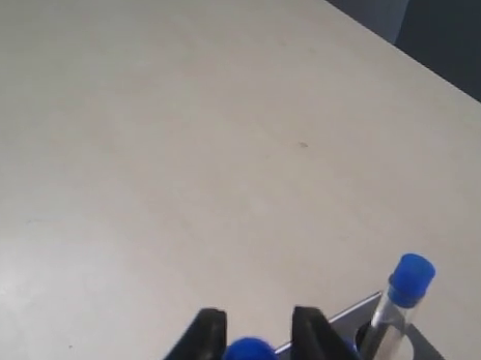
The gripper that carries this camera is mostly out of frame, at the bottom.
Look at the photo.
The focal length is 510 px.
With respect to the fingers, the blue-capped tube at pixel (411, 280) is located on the right.
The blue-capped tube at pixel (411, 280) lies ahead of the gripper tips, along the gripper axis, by 44 millimetres.
